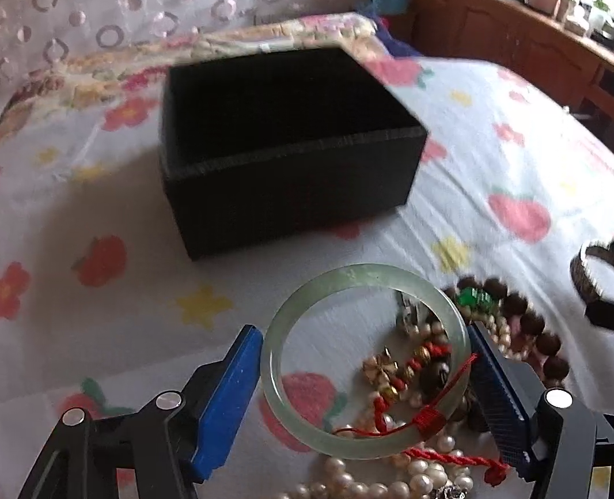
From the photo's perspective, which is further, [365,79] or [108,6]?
[108,6]

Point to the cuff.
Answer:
(595, 276)

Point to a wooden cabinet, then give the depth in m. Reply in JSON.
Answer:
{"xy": [538, 48], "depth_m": 0.993}

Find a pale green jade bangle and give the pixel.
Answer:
(279, 331)

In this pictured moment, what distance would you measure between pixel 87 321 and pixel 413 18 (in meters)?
1.981

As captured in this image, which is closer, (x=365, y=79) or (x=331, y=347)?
(x=331, y=347)

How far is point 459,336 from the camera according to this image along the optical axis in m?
0.101

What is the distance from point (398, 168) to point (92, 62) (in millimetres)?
1267

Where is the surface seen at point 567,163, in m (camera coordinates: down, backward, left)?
(-0.078, -0.250, -0.232)

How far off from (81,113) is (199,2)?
174.4 centimetres

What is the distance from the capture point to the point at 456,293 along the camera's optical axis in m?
0.156

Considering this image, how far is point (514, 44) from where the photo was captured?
108.6cm

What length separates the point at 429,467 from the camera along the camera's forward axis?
10.3cm

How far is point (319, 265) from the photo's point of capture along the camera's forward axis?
0.179 metres

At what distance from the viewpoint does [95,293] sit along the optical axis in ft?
0.541

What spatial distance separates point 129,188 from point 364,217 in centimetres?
15.4

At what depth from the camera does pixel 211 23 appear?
5.338 feet

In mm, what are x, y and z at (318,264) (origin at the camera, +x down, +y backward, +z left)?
(7, -179, -6)

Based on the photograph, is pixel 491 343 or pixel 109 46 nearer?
pixel 491 343

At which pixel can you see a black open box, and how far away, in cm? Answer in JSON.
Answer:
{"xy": [296, 186], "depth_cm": 16.0}

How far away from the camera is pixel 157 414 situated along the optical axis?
0.073 m
